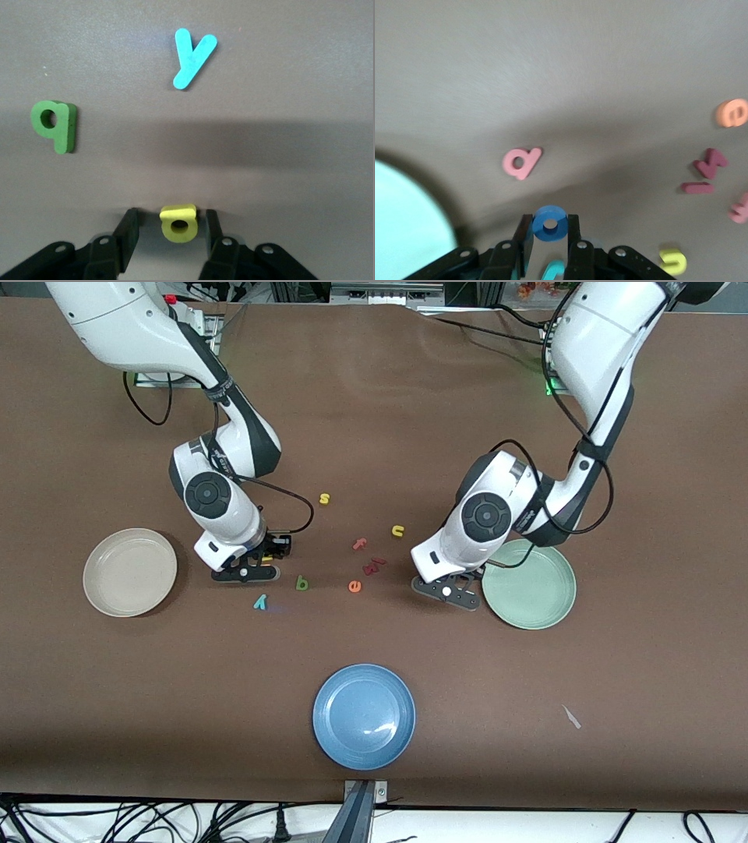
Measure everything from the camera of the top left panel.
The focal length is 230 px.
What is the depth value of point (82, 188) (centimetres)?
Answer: 15.4 cm
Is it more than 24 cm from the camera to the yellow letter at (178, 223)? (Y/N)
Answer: N
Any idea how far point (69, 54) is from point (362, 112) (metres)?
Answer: 0.183 m
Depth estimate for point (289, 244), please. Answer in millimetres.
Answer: 156 mm
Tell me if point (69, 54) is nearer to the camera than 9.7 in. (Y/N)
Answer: Y
